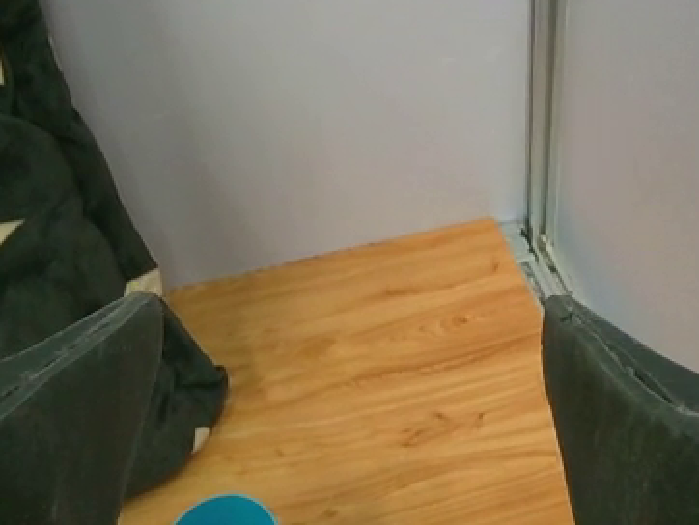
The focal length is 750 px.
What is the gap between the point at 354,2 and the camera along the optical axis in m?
0.713

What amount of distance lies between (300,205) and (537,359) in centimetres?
31.7

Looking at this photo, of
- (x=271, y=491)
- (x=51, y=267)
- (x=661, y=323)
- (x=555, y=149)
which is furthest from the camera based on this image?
(x=555, y=149)

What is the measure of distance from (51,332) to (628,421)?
567mm

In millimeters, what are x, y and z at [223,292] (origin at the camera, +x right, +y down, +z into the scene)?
(-150, 34, 907)

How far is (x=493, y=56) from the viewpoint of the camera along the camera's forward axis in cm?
77.9

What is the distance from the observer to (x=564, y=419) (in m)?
0.133

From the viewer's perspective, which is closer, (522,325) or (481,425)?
(481,425)

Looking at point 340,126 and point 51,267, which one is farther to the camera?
point 340,126

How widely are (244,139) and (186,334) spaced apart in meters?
0.216

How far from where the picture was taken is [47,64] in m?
0.570

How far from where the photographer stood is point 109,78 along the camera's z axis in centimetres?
72.6

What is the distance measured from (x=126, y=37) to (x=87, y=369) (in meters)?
0.649

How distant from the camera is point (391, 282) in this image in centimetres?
88.3

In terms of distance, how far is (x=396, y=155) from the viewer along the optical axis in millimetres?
849

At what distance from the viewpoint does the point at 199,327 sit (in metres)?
0.875

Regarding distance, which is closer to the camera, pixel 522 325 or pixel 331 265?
pixel 522 325

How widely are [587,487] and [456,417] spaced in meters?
0.639

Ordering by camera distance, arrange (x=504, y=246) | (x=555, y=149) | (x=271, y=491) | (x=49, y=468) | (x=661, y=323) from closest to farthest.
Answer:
(x=49, y=468)
(x=661, y=323)
(x=271, y=491)
(x=555, y=149)
(x=504, y=246)

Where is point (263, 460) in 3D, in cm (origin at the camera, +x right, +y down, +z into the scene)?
(-8.2, 19.0, 74.2)

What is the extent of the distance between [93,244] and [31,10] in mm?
193

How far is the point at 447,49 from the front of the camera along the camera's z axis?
76.5 cm

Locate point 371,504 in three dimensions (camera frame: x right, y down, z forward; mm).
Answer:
(21, 218, 694)
